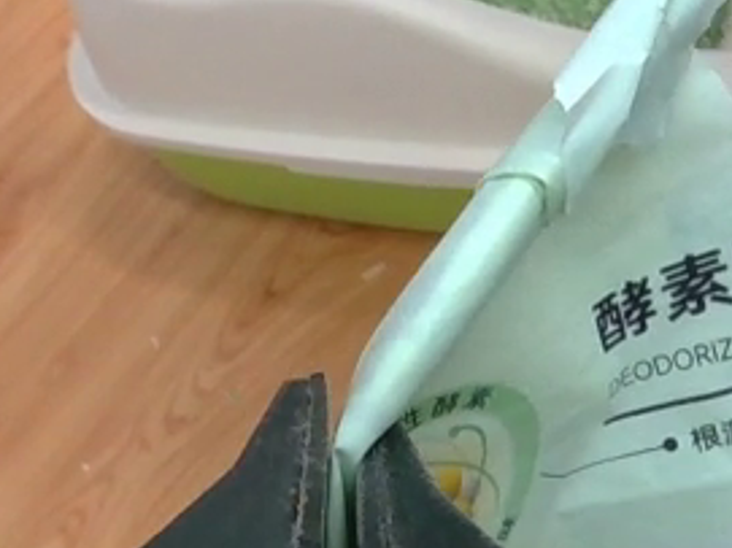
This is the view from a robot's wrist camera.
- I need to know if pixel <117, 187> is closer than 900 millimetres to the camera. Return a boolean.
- true
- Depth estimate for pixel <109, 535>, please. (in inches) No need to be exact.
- 17 inches
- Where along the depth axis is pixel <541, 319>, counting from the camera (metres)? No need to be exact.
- 0.17 metres
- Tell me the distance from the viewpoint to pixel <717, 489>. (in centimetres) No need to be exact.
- 18 centimetres
